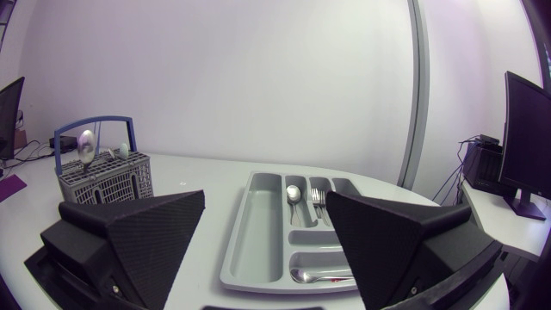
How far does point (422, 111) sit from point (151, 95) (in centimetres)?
109.9

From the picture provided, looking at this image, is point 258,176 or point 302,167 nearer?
point 258,176

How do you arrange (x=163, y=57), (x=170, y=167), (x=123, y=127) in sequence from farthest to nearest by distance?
(x=123, y=127), (x=163, y=57), (x=170, y=167)

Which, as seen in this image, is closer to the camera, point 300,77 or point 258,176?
point 258,176

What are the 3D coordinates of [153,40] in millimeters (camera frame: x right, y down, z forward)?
(-516, -473, 686)

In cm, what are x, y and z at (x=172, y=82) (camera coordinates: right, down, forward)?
(-40.6, -26.9, 73.7)

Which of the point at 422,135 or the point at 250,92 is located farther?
the point at 250,92

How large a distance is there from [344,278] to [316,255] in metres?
0.062

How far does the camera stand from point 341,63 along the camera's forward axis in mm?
733

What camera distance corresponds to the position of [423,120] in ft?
1.746

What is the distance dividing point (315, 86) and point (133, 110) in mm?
835

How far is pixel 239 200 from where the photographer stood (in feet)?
1.595

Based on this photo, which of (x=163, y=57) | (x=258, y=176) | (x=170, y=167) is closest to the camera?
(x=258, y=176)

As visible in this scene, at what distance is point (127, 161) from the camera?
13.03 inches

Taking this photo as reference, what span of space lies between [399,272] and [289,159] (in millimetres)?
786

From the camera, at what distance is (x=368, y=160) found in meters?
0.832

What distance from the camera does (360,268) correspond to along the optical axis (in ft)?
0.208

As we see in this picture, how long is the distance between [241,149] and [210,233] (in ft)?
1.627

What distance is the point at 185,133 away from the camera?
0.791m

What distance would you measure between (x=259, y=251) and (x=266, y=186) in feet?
0.798

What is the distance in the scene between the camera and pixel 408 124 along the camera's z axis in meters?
0.794

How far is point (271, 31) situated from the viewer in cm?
69.9

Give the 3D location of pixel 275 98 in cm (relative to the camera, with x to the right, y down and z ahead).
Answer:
(3.0, -18.5, 76.6)
